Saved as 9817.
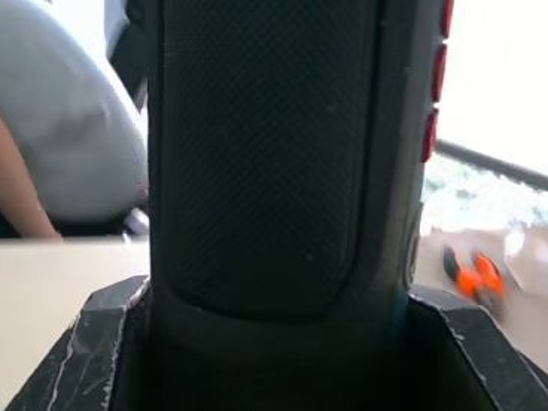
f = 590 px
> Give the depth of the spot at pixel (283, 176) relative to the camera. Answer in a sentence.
In camera coordinates, the spot at pixel (283, 176) has a depth of 6.2 cm.
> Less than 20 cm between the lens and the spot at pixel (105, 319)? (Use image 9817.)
Yes
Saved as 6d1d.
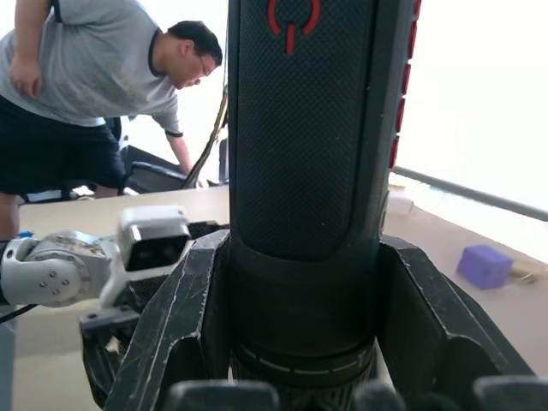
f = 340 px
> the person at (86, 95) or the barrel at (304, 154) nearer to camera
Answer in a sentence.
Of the two, the person at (86, 95) and the barrel at (304, 154), the one nearest the camera is the barrel.
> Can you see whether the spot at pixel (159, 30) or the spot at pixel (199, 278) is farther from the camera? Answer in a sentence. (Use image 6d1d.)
Comparing the spot at pixel (159, 30) with the spot at pixel (199, 278), the object at greater depth is the spot at pixel (159, 30).
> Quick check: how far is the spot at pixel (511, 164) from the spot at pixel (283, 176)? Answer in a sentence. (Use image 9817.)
distance from the spot at pixel (511, 164) to the spot at pixel (283, 176) is roughly 103.3 cm
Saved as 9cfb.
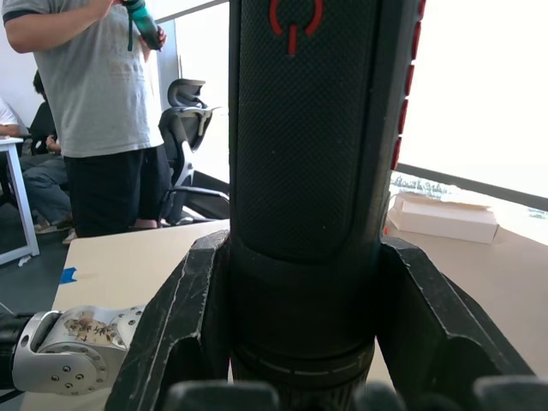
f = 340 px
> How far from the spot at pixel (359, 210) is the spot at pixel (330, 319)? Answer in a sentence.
From the spot at pixel (330, 319) to the spot at pixel (359, 210) it is 2.5 cm.
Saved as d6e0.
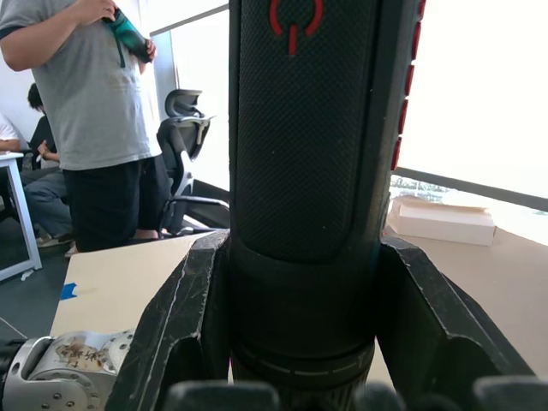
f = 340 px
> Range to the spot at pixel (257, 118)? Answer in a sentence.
Seen from the camera, the spot at pixel (257, 118) lies at a depth of 6.1 cm.
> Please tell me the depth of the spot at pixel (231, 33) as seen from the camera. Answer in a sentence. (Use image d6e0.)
The spot at pixel (231, 33) appears at a camera distance of 6.2 cm.
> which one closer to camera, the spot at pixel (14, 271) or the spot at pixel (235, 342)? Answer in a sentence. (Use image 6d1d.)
Looking at the spot at pixel (14, 271) and the spot at pixel (235, 342), the camera sits closer to the spot at pixel (235, 342).
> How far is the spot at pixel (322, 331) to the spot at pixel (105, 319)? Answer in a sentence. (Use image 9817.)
Taking depth into account, the spot at pixel (322, 331) and the spot at pixel (105, 319) are 2.8 cm apart.
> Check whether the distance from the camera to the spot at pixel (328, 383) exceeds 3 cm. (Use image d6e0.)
Yes
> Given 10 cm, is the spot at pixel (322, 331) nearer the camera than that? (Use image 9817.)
Yes
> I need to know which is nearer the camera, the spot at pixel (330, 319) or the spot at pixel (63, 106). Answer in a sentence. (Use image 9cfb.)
The spot at pixel (330, 319) and the spot at pixel (63, 106) differ in depth, and the closer of them is the spot at pixel (330, 319).
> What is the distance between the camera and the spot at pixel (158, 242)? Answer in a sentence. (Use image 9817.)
The spot at pixel (158, 242) lies at roughly 7.0 cm from the camera.
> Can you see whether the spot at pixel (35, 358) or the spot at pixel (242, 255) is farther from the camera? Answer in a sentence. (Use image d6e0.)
Of the spot at pixel (35, 358) and the spot at pixel (242, 255), the one sitting further away is the spot at pixel (35, 358).
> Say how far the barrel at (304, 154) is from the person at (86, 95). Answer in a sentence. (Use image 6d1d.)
The actual distance between the barrel at (304, 154) and the person at (86, 95) is close to 120.6 cm.
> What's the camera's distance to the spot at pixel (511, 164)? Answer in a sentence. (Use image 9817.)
Measured from the camera, the spot at pixel (511, 164) is 101.4 cm away.
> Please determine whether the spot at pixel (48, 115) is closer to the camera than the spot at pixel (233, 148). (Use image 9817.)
No
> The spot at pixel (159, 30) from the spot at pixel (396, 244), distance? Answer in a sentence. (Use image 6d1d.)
In the real scene, the spot at pixel (159, 30) and the spot at pixel (396, 244) are separated by 117.6 cm, point to point.
